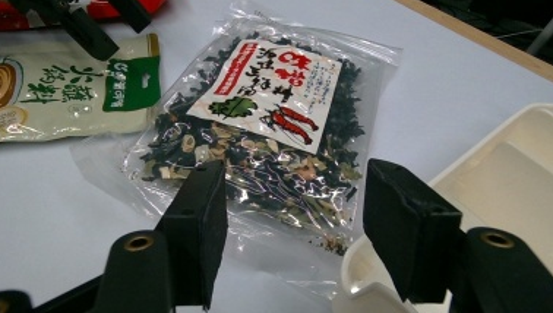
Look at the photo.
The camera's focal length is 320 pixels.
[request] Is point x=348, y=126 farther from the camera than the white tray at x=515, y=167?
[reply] Yep.
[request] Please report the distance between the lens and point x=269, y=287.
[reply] Roughly 18.9 centimetres.
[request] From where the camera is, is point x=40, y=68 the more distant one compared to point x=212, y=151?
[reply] Yep.
